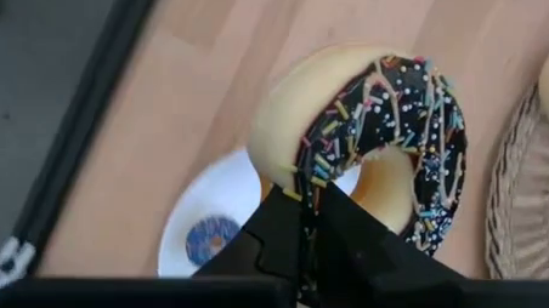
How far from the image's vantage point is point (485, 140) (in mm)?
334

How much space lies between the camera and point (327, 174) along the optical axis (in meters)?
0.10

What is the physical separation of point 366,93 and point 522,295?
0.08m

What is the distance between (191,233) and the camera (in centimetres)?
29.6

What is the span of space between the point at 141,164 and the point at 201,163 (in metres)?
0.05

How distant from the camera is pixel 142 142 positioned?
29.9 centimetres

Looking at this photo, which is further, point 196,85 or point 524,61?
point 524,61

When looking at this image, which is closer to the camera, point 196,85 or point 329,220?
point 329,220

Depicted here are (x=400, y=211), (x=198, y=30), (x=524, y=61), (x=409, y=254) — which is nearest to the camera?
(x=409, y=254)

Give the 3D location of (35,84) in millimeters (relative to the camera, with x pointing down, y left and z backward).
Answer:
(-149, 509, -813)

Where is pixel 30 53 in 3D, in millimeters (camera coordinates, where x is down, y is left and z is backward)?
(-212, 515, -802)

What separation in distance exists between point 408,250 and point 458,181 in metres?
0.07

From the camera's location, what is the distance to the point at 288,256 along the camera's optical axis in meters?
0.07

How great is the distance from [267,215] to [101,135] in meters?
0.25

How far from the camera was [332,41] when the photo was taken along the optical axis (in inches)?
12.00

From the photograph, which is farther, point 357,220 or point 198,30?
point 198,30

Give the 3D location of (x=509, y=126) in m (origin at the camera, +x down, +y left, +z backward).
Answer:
(-0.023, -0.200, -0.332)

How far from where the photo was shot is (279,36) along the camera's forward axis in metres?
0.30

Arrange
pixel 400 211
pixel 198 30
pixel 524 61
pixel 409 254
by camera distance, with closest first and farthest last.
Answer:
1. pixel 409 254
2. pixel 400 211
3. pixel 198 30
4. pixel 524 61

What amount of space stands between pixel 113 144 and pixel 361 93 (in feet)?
0.79

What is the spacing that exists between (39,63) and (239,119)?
708 millimetres

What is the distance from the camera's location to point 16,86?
2.658ft

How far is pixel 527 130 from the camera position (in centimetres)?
33.3
